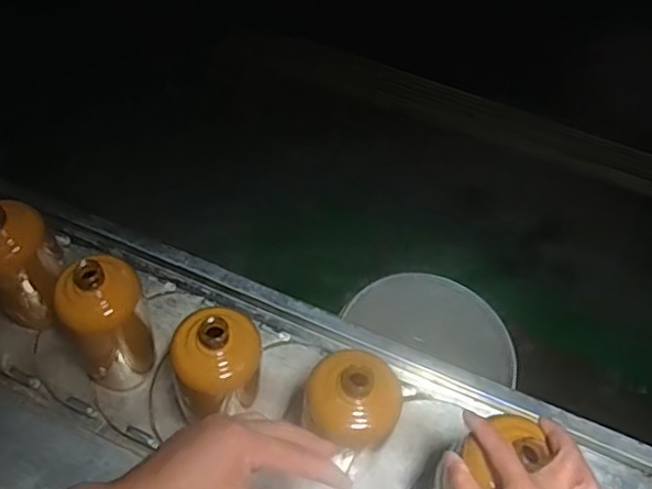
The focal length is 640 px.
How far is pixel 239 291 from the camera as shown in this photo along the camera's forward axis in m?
0.76

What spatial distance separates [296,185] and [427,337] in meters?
0.60

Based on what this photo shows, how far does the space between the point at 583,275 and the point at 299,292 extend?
0.68m

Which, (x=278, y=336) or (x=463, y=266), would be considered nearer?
(x=278, y=336)

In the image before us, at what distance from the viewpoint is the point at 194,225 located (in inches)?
59.65

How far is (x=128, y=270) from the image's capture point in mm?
595

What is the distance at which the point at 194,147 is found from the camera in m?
1.43

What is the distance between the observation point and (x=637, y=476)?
697mm

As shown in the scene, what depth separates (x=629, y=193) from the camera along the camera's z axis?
1520 millimetres

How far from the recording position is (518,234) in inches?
63.69

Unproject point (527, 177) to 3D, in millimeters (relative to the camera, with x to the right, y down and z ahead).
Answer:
(485, -164, 1593)

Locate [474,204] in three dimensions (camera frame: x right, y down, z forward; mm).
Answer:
(368, -100, 1633)

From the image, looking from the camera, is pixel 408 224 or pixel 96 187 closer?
pixel 96 187

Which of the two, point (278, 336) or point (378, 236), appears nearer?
point (278, 336)

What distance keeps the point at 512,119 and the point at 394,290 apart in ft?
2.17

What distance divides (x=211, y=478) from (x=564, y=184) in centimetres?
137.8

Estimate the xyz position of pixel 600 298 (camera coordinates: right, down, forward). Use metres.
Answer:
(0.641, 0.124, 1.568)

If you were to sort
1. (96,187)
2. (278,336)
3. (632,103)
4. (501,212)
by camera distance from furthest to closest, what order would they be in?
(501,212) → (632,103) → (96,187) → (278,336)

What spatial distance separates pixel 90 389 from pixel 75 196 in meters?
0.72

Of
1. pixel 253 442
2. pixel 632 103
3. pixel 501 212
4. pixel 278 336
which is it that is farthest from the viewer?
pixel 501 212

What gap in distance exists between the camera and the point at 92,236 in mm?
792

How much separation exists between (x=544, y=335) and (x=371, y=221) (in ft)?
1.63

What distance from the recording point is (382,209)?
1643 millimetres
